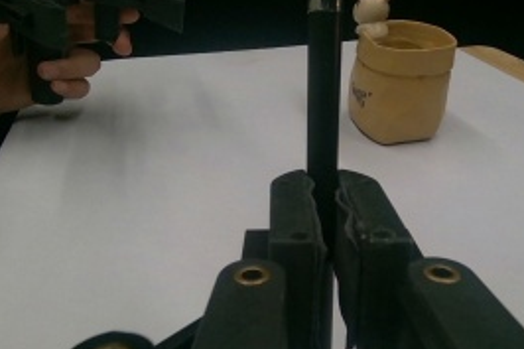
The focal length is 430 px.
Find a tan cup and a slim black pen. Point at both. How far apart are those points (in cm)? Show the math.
Tan cup: pixel (402, 66), depth: about 30.0 cm
Slim black pen: pixel (327, 140), depth: about 8.7 cm
Difference across the image: about 10.3 cm
Depth difference = 30.0 - 8.7 = 21.3 cm
Straight-line distance = sqrt(difference across the image^2 + depth difference^2) = sqrt(10.3^2 + 21.3^2) = 23.7 cm
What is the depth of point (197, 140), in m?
0.341
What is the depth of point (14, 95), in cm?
34.4
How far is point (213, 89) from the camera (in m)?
0.426
